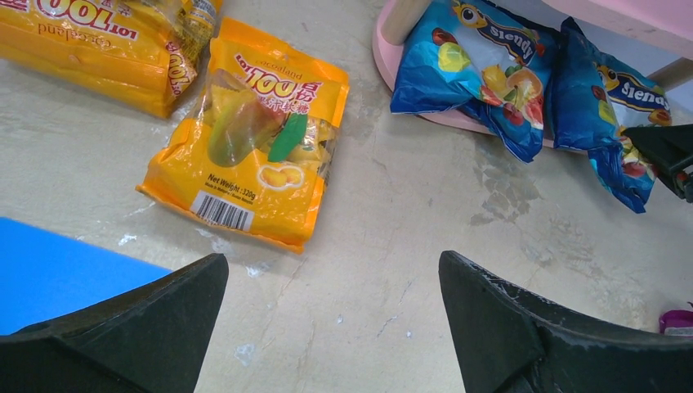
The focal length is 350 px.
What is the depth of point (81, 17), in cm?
25.8
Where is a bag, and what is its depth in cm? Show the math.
Pixel: (239, 172)
Endpoints: (193, 108), (328, 174)
Size in pixels = √((328 - 193)² + (174 - 108)²) = 150 px
Actual size ≈ 11.2 cm
Distance = focal length × actual size / size in pixels = 350 × 11.2 / 150 = 26.1 cm
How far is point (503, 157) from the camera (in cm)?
43.3
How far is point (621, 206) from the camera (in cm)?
48.0
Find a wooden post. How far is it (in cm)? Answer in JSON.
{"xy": [398, 20], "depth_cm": 35.7}
